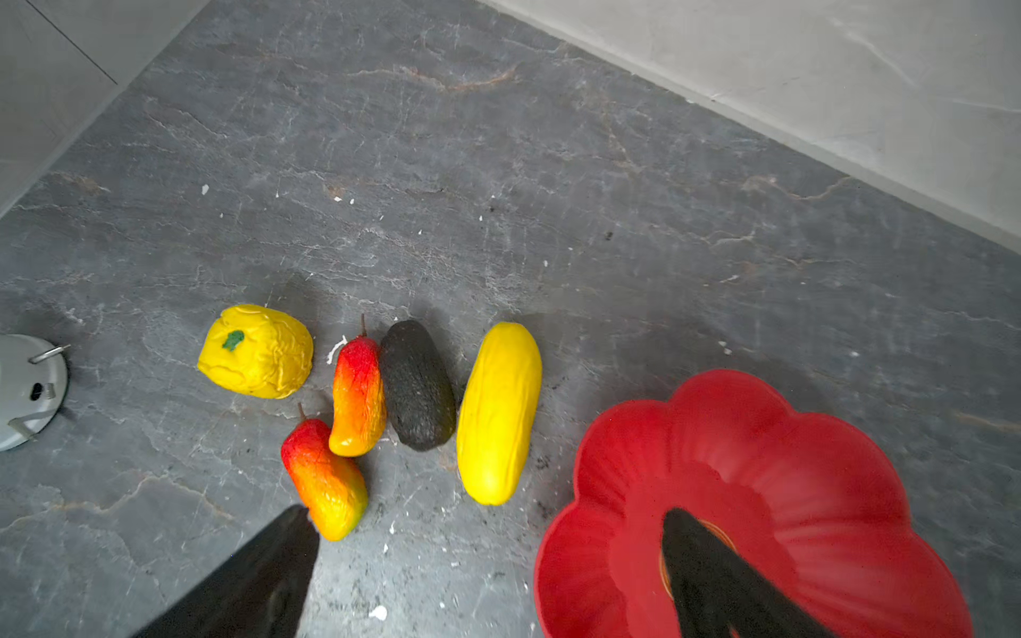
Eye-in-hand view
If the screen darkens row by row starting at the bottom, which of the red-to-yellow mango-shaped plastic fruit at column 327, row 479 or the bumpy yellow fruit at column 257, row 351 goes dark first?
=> the red-to-yellow mango-shaped plastic fruit
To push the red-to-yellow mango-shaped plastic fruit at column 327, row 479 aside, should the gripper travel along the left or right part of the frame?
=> left
